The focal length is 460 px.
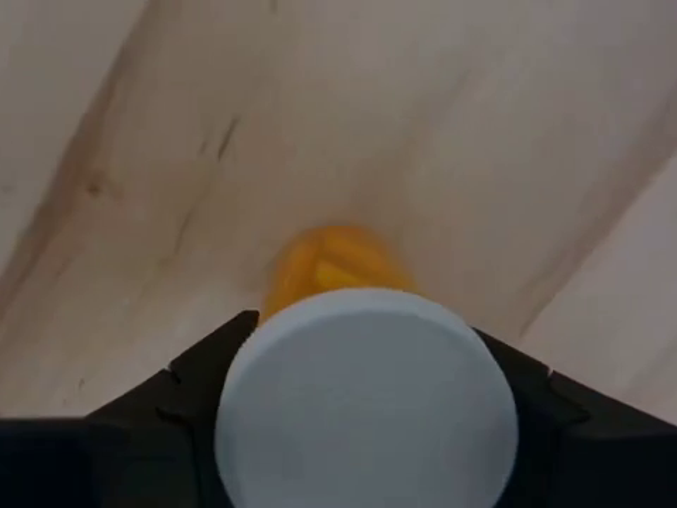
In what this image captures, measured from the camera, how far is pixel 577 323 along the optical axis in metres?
0.137

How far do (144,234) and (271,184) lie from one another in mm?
32

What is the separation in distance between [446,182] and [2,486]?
10.4cm

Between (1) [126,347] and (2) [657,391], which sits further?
(2) [657,391]

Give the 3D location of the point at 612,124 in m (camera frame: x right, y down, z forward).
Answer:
(0.070, -0.033, 0.120)

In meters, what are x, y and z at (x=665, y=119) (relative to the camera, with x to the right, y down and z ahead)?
(0.084, -0.035, 0.123)

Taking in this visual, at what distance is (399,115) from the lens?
0.108 meters

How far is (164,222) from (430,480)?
7.7cm

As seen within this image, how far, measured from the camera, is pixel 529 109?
4.51 inches

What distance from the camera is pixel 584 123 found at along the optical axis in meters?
0.119

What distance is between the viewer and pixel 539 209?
0.123m

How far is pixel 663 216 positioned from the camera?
132mm

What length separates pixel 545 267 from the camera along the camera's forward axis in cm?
12.9

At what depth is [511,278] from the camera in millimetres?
128

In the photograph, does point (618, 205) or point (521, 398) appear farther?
point (618, 205)

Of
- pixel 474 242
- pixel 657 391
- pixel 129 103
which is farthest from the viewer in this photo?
pixel 657 391

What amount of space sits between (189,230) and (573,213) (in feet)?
0.327
